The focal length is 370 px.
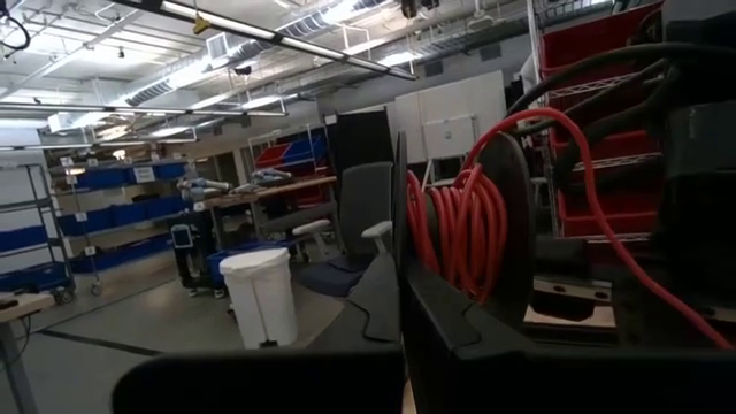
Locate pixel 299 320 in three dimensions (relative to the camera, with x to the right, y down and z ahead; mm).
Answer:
(-533, 830, 2801)

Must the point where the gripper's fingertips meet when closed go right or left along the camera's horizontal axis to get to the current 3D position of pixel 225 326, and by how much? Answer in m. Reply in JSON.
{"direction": "left", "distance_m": 1.165}

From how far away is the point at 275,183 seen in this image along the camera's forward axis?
12.681ft

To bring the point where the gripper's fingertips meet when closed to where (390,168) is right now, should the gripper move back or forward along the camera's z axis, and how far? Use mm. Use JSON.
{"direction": "forward", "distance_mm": 2060}

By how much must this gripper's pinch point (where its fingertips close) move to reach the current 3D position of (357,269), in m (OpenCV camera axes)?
(-0.084, 0.316, 1.993)

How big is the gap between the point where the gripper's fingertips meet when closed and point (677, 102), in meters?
0.184

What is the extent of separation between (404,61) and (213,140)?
338.5 cm

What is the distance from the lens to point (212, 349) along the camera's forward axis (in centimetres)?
260.8

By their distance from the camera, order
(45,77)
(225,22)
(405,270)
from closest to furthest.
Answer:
(405,270), (225,22), (45,77)

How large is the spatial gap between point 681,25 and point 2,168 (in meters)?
5.813

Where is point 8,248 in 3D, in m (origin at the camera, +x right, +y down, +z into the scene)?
(-3.924, 0.421, 3.995)

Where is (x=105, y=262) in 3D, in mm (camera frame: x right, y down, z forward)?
(-3277, 650, 4552)

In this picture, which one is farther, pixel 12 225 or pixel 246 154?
pixel 246 154

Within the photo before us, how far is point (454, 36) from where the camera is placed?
4922 mm

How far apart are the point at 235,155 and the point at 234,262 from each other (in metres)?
3.974

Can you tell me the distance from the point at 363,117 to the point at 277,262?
299.9 centimetres

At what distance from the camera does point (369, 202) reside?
2224 mm

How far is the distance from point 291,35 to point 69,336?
3.713 metres

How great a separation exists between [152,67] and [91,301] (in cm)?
324.9

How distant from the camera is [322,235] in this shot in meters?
2.558

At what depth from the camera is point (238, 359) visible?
3.5 centimetres

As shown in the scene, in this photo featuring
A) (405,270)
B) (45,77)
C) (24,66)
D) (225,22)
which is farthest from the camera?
(45,77)

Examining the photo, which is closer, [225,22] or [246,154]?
[225,22]

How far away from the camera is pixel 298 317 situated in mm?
2847

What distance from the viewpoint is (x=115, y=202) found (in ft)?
15.767

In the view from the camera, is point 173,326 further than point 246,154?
No

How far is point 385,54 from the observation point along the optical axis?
211.98 inches
